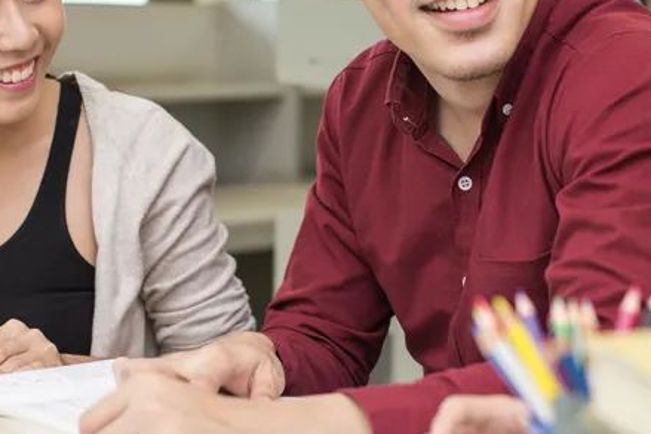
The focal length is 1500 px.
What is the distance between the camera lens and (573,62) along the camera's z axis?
1297 millimetres

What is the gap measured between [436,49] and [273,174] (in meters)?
2.78

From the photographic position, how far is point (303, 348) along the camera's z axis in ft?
4.61

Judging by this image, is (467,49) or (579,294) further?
(467,49)

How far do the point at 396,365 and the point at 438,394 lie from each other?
1.76 metres

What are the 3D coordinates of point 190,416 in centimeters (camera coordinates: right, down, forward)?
(-8, 12, 94)

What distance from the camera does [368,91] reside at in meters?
1.50

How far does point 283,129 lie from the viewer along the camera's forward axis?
13.4 feet

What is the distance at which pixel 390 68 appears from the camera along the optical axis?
4.90 feet

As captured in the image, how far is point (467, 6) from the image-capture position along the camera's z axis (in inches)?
52.6

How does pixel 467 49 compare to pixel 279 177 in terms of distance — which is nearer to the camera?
pixel 467 49

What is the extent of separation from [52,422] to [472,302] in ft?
1.47

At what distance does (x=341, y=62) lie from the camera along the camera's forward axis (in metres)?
2.57

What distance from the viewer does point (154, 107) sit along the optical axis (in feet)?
5.77

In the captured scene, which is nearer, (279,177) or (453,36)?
(453,36)

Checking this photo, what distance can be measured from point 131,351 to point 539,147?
23.1 inches

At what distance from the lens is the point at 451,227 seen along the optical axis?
1.40m

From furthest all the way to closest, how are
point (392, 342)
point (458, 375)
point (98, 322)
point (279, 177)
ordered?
point (279, 177)
point (392, 342)
point (98, 322)
point (458, 375)

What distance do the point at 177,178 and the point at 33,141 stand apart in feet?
0.58

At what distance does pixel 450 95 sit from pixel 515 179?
4.8 inches

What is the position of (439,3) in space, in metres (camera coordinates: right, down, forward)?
(0.10, -0.19, 1.35)

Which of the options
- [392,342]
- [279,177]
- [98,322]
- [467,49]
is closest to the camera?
[467,49]

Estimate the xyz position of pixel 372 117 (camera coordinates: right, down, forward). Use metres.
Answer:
(0.05, -0.10, 1.48)
